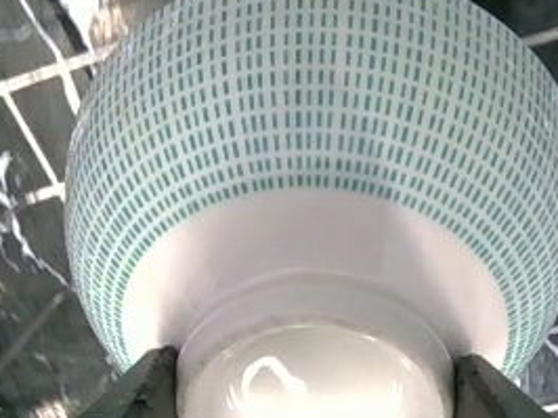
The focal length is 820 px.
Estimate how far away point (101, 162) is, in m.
0.148
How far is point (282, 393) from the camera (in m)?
0.141
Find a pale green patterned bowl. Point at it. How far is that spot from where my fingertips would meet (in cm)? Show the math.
Where the fingertips would meet: pixel (319, 374), depth ~ 14.9 cm
Pale green patterned bowl: pixel (322, 154), depth ~ 13.2 cm
Forward = object depth - fingertip depth = 13.2 - 14.9 = -1.7 cm
Right of the fingertips ~ 0.1 cm
Down from the fingertips ~ -3.7 cm
Distance = sqrt(forward**2 + right**2 + down**2) = sqrt((-1.7)**2 + 0.1**2 + (-3.7)**2) = 4.1 cm
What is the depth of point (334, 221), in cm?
13.2
